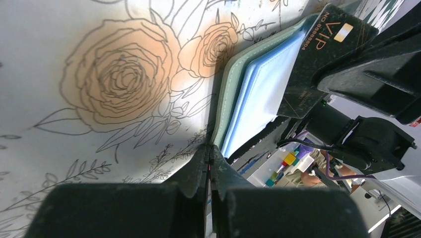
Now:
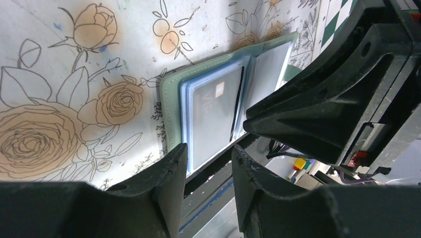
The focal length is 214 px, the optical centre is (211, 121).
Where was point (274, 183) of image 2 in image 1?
on the gripper
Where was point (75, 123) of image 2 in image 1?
[174, 62]
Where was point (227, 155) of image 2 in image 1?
[250, 142]
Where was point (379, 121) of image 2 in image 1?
out of view
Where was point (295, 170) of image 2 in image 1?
[282, 165]
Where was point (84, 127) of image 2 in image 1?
[178, 71]
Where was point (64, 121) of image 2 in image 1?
[166, 56]
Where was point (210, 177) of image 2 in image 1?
[234, 160]
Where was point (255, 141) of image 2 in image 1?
[276, 129]
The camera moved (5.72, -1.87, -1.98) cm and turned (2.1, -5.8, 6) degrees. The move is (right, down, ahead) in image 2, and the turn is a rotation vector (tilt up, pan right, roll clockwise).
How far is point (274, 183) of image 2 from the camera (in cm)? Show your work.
Match in image 1: it moves with the camera, so can't triangulate
Estimated depth ≈ 8.0 cm
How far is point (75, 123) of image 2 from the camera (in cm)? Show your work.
Match in image 1: (174, 62)
Lens distortion: small
Without the rotation = (174, 62) rotated by (-2.1, 5.8, -6) degrees = (191, 74)
Shift in x = 191 - 75 = 116 px
Pixels from centre = 191 - 211 = -20 px
Depth = (focal length · move right - pixels from centre · move ahead) / shift = (214 · 5.72 - (-20) · (-1.98)) / 116 = (1224.08 - 39.6) / 116 = 1184.48 / 116 = 10.2 cm
